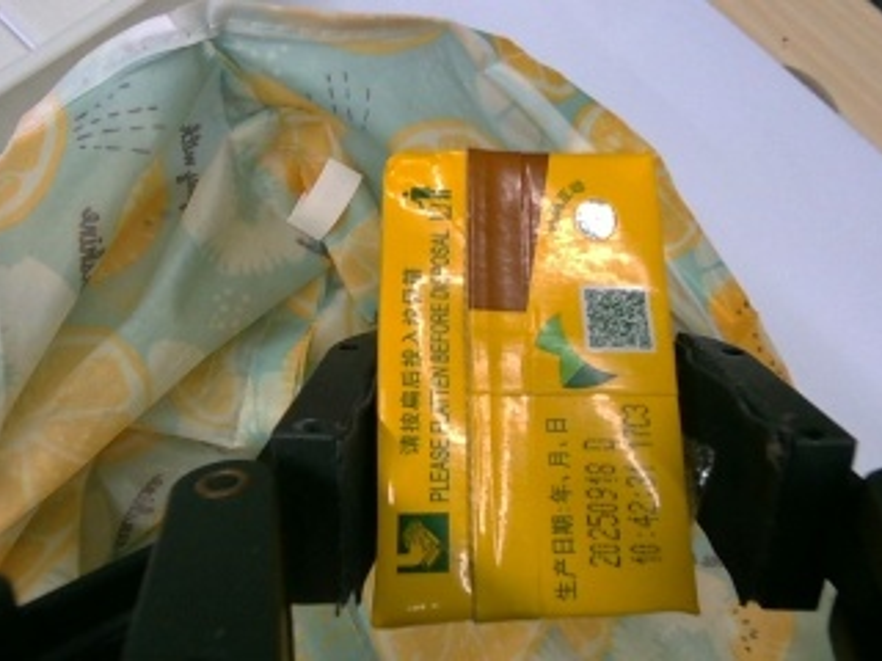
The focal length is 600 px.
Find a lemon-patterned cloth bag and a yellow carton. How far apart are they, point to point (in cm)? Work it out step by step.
Lemon-patterned cloth bag: at (122, 309), depth ≈ 13.0 cm
Yellow carton: at (533, 516), depth ≈ 7.8 cm
Gap across the image ≈ 8.9 cm
Depth gap = 13.0 - 7.8 = 5.2 cm
Straight-line distance = sqrt(gap across the image^2 + depth gap^2) = sqrt(8.9^2 + 5.2^2) = 10.3 cm
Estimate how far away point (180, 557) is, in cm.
5.5
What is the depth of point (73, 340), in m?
0.124
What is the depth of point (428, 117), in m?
0.149
